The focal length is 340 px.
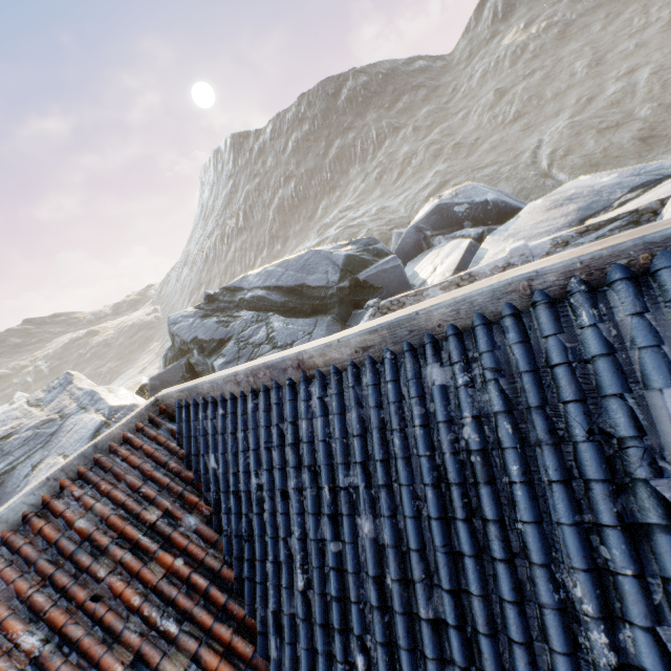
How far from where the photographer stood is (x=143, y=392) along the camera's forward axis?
799 inches

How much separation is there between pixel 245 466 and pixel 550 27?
8713cm

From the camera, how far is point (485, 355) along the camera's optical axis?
7.00 feet

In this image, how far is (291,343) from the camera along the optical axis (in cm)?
1609

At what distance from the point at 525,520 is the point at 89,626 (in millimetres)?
3650

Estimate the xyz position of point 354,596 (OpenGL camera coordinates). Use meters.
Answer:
(0.14, -1.91, -2.46)

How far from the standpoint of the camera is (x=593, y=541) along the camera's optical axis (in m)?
1.72

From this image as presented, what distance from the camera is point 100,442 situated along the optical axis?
4.04m

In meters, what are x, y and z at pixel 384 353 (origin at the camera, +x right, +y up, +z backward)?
(0.39, -0.15, -2.65)

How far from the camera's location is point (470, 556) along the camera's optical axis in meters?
2.02

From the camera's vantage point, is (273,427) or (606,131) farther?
(606,131)

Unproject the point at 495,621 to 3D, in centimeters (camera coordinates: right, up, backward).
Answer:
(92, -164, -193)

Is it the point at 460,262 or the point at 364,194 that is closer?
the point at 460,262

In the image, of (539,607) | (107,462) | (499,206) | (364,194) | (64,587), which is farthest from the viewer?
(364,194)

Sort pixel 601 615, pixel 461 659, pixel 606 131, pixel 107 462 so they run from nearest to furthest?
pixel 601 615
pixel 461 659
pixel 107 462
pixel 606 131

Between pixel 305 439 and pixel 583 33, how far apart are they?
265ft

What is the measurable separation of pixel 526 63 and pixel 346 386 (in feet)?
258

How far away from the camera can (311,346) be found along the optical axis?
9.96 ft

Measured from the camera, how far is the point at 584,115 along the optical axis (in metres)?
37.5

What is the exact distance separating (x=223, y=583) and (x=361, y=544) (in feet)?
5.69

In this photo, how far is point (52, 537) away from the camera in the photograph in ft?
10.7

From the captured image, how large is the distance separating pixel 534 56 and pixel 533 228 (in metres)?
64.0

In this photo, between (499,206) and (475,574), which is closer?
(475,574)
